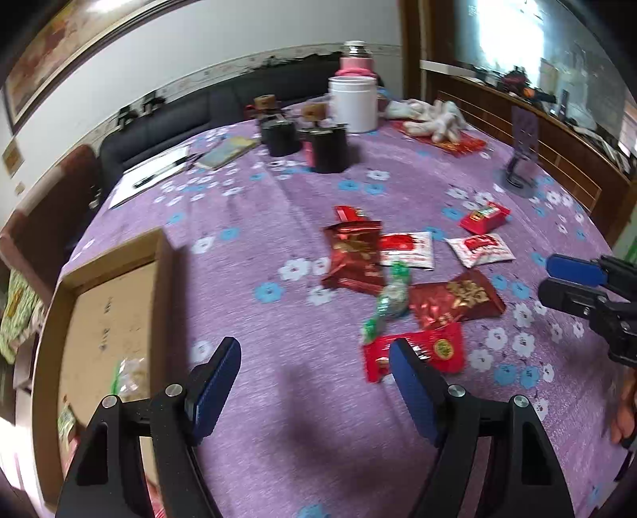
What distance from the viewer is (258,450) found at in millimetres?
122

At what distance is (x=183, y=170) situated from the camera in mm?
393

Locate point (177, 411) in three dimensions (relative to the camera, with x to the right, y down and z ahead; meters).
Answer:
(-0.045, 0.044, 0.061)

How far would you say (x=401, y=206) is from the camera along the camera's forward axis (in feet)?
0.810

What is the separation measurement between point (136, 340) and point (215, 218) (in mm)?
164

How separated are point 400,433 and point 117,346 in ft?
0.813

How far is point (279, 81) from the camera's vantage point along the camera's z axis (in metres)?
1.059

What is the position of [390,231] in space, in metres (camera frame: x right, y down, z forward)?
(0.073, -0.042, 0.226)

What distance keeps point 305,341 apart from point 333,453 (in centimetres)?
8.0

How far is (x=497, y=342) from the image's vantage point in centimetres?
14.3

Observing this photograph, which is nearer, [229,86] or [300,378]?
[300,378]

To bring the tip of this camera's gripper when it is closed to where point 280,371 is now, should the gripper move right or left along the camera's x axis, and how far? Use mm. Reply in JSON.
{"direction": "left", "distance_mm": 23}

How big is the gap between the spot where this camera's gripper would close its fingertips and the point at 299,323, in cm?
4.9

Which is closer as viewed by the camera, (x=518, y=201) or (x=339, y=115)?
(x=518, y=201)

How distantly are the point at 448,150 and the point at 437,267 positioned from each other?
0.803ft

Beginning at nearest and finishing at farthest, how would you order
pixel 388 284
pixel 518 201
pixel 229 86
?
1. pixel 388 284
2. pixel 518 201
3. pixel 229 86

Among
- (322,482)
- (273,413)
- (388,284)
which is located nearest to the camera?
(322,482)

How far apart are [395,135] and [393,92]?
4.847 feet

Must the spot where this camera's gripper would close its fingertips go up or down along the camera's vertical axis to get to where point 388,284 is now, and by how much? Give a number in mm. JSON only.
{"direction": "up", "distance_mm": 27}

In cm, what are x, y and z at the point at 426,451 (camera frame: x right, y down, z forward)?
(6.9, 10.8, 10.9)

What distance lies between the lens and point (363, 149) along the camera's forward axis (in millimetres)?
323

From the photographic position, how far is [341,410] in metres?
0.135

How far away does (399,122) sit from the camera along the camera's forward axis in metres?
0.399

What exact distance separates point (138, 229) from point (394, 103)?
0.534 metres

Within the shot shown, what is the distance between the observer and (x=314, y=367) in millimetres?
155

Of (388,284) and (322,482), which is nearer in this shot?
(322,482)

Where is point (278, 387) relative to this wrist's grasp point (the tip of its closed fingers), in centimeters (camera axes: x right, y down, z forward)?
(-2.4, 4.0, 1.8)
